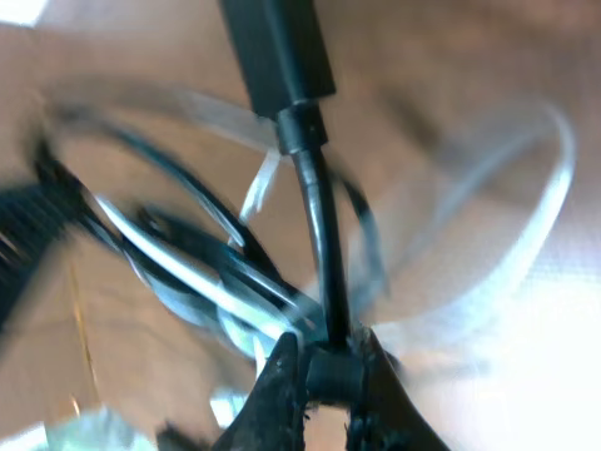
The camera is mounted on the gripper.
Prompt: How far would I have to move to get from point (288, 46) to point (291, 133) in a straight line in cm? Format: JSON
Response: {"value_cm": 1.9}

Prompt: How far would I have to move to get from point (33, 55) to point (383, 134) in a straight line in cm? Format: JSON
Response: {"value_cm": 86.8}

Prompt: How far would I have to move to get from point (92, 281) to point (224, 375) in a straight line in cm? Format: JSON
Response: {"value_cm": 44.9}

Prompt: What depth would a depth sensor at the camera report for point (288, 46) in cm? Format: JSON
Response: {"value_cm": 9.0}

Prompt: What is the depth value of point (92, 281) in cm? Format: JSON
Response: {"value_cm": 79.2}

